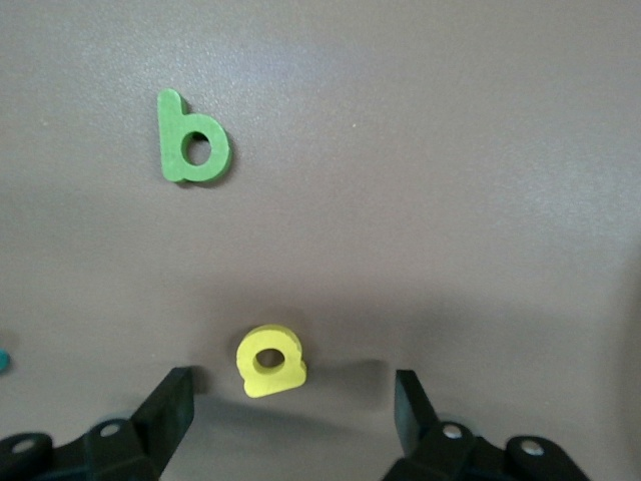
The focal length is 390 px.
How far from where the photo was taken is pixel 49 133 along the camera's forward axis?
0.467ft

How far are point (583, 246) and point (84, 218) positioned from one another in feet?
0.646

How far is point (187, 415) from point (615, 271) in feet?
0.591

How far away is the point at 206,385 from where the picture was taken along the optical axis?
15.4cm

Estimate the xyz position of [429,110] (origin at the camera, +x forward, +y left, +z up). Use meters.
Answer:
(0.149, -0.041, 0.051)

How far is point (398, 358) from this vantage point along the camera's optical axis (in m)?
0.157

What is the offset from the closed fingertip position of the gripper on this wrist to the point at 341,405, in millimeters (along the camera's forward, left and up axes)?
(-6, -18, -7)

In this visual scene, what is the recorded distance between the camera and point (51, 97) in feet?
0.464

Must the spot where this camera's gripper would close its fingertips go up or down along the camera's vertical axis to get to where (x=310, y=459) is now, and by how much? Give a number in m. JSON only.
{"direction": "down", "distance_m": 0.030}

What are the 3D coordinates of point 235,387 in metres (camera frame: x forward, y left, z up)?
(0.155, 0.035, -0.058)

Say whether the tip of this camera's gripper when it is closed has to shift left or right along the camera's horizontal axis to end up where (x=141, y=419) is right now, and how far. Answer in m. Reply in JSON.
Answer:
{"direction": "left", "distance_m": 0.044}

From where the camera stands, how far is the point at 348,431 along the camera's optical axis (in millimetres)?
159

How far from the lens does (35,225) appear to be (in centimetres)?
14.5

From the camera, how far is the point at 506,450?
0.102 m

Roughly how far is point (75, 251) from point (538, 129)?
185 mm

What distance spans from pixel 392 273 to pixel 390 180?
36 mm

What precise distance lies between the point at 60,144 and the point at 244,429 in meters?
0.131

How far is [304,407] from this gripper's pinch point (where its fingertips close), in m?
0.011

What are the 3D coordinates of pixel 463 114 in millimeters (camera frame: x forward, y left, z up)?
(150, -54, 49)

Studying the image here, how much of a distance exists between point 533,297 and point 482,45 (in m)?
0.102

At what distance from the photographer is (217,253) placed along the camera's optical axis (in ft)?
0.491

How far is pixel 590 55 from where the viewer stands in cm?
15.0
